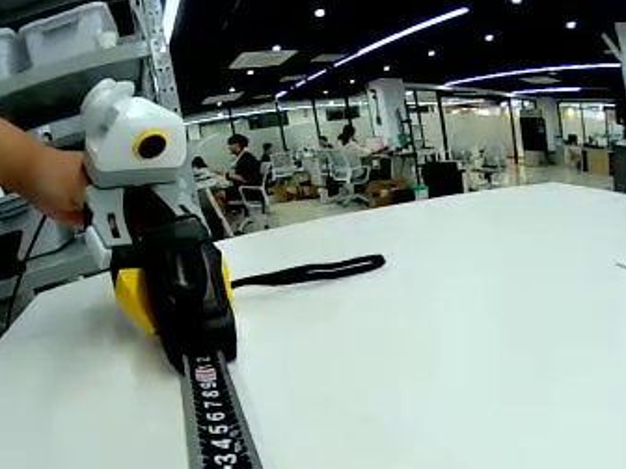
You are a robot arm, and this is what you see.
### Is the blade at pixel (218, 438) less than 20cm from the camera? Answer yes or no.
yes

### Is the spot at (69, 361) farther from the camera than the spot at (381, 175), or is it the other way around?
the spot at (381, 175)

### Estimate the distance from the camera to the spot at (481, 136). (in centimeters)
roughly 559.1cm

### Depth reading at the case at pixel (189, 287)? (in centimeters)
roughly 21.8cm

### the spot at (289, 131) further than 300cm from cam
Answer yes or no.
yes

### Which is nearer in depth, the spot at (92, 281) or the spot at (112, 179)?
the spot at (112, 179)

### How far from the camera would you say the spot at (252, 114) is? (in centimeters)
roughly 571.7cm

